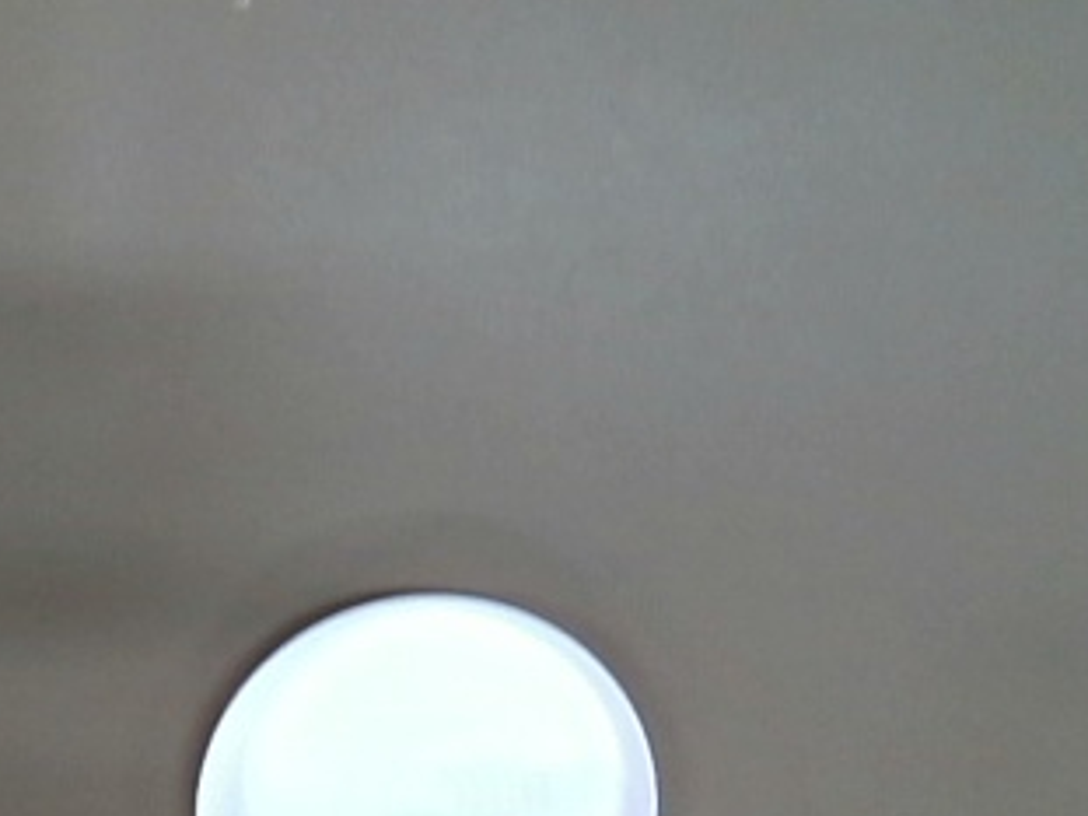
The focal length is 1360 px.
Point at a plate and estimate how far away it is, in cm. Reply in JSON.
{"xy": [425, 740], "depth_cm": 54.8}
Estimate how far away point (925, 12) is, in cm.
49.0
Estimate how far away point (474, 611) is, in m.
0.529
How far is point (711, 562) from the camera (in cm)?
53.9
